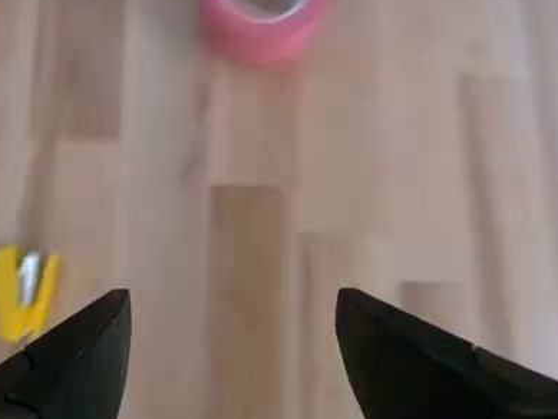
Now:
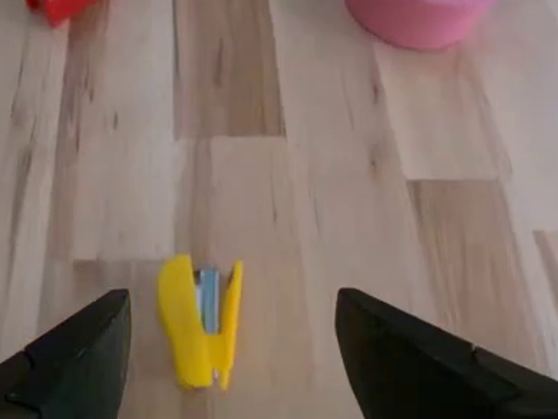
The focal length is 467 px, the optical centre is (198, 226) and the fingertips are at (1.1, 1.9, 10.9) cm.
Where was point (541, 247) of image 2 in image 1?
[302, 247]
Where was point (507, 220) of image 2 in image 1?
[282, 222]
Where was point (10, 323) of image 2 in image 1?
out of view
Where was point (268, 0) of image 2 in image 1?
[125, 11]
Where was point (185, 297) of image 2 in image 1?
[8, 276]
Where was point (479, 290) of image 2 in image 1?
[250, 280]
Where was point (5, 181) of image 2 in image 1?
out of view
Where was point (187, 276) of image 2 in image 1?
[11, 262]
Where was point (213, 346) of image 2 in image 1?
[26, 313]
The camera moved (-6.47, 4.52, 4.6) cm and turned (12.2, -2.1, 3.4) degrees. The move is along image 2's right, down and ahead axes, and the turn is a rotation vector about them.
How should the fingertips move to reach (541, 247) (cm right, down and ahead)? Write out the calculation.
Same point in image 1: (302, 247)
Lens distortion: small
With the camera's turn undone = (302, 247) rotated by (-12.2, 2.1, -3.4) degrees = (328, 343)
Shift in x = 328 - 541 = -213 px
Pixels from centre = 328 - 198 = 130 px
Depth = (focal length * move right - pixels from centre * move ahead) / shift = (467 * (-6.47) - 130 * 4.6) / (-213) = (-3021.49 - 598) / (-213) = -3619.49 / (-213) = 17.0 cm
Right of the camera = (x - centre x) * depth / focal length = (541 - 198) * 17.0 / 467 = 12.5 cm
Down from the camera = (y - centre y) * depth / focal length = (247 - 226) * 17.0 / 467 = 0.8 cm
From the fingertips = (right, down, depth) - fingertips = (12.5, 0.8, 17.0) - (1.1, 1.9, 10.9) = (11.4, -1.1, 6.1) cm
Would closing now pinch that exact spot? no
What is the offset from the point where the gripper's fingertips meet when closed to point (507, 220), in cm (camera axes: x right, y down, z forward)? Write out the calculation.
Same point in image 1: (282, 222)
Lens distortion: small
With the camera's turn undone = (282, 222) rotated by (-12.2, 2.1, -3.4) degrees = (304, 317)
Shift in x = 304 - 507 = -203 px
Pixels from centre = 304 - 198 = 106 px
Depth = (focal length * move right - pixels from centre * move ahead) / shift = (467 * (-6.47) - 106 * 4.6) / (-203) = (-3021.49 - 487.6) / (-203) = -3509.09 / (-203) = 17.3 cm
Right of the camera ~ 11.6 cm
Down from the camera ~ -0.2 cm
From the fingertips = (right, down, depth) - fingertips = (11.6, -0.2, 17.3) - (1.1, 1.9, 10.9) = (10.5, -2.1, 6.4) cm
Would closing now pinch that exact spot? no
